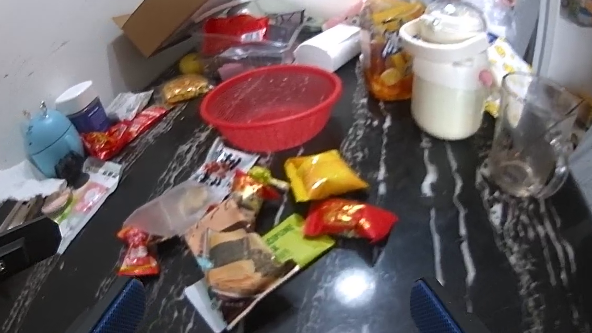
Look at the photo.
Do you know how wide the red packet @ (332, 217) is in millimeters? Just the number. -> 32
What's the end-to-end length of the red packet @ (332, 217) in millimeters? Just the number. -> 80
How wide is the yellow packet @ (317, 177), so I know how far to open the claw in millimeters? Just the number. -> 62
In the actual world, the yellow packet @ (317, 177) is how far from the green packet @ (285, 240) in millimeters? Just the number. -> 67
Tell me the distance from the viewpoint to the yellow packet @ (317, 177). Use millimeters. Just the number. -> 301
